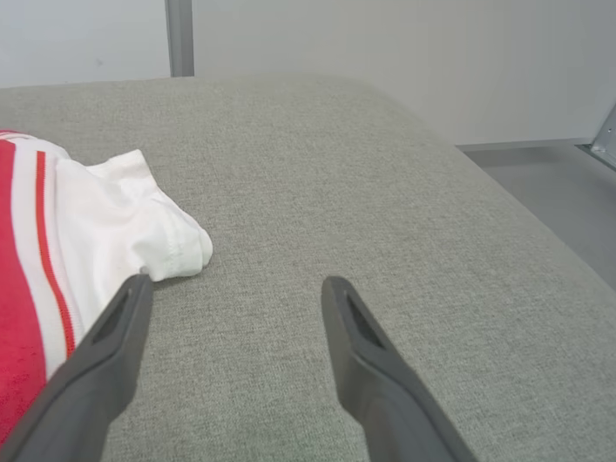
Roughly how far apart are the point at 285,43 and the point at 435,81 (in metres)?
0.295

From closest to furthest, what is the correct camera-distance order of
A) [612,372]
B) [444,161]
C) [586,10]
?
[612,372] → [444,161] → [586,10]

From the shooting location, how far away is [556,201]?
1.051 m

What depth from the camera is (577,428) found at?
0.192m

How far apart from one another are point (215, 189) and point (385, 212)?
0.353 feet

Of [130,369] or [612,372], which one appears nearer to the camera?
[130,369]

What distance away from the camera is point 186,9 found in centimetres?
57.0

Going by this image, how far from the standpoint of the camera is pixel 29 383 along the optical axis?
13.5 cm

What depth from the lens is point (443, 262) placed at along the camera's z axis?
0.254 m

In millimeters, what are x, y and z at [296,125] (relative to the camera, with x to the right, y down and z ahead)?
(-10, -86, 353)

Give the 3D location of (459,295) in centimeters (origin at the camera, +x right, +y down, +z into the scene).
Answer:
(7.6, 3.3, 23.7)

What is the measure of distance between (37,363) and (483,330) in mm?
195

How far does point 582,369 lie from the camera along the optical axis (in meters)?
0.217

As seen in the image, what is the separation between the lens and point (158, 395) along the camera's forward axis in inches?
6.64

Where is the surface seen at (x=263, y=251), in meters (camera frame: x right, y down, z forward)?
(-0.024, 0.011, 0.235)

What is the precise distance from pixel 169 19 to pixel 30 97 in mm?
295

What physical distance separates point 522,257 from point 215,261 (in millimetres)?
177

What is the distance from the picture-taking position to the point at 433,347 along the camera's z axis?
209 mm

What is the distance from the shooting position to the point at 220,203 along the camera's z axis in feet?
0.847

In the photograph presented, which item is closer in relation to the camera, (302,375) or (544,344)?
(302,375)

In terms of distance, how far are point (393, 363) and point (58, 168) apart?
18.1 cm

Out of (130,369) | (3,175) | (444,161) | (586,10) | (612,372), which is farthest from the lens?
(586,10)

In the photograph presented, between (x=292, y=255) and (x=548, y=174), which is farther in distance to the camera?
(x=548, y=174)
